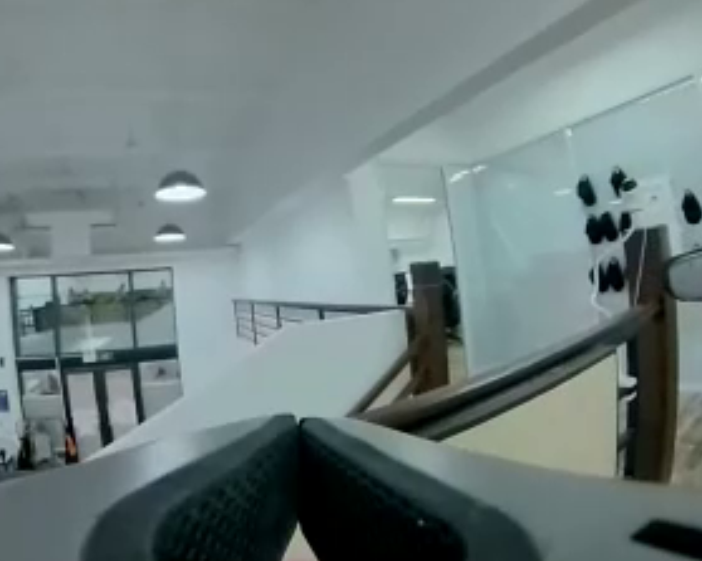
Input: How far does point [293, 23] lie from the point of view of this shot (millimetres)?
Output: It's 2905 millimetres away.
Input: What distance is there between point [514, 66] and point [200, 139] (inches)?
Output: That's roughly 162.0 inches.
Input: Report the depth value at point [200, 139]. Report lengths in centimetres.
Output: Close to 454.5 centimetres.
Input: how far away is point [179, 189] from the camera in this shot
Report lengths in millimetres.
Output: Estimated at 3438 millimetres.
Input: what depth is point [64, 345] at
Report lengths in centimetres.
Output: Close to 522.9 centimetres.
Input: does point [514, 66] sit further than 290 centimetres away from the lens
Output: No.
